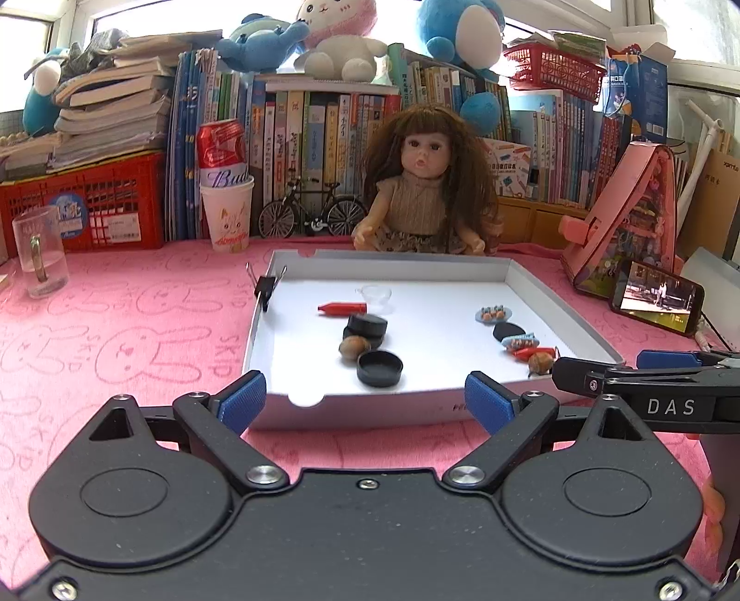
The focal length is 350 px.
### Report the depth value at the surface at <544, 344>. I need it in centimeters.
31.6 centimeters

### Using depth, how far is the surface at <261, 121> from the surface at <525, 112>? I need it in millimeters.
466 millimeters

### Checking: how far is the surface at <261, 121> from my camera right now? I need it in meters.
0.467 meters

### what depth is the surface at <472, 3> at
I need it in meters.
0.440 meters

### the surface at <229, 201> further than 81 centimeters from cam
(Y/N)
N

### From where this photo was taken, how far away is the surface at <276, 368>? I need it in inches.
9.8 inches

